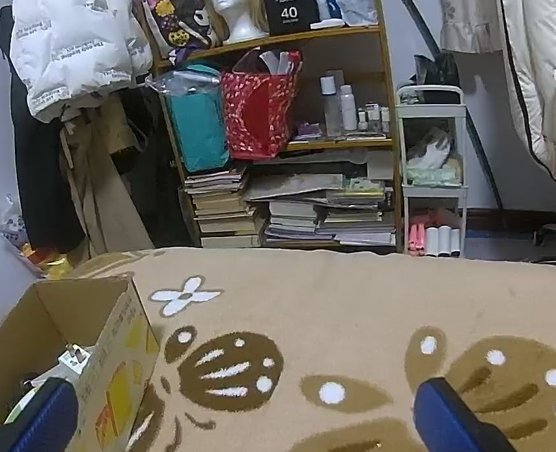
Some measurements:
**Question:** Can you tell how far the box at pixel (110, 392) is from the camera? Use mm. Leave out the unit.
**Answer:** 323

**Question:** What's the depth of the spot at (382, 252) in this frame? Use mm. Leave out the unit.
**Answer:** 1274

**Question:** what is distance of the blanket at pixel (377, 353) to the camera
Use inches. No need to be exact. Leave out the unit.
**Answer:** 16

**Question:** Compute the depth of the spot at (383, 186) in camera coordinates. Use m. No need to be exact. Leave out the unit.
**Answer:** 1.23

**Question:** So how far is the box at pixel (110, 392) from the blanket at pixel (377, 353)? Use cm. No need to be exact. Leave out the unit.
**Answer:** 28

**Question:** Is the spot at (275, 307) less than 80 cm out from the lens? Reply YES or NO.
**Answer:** YES

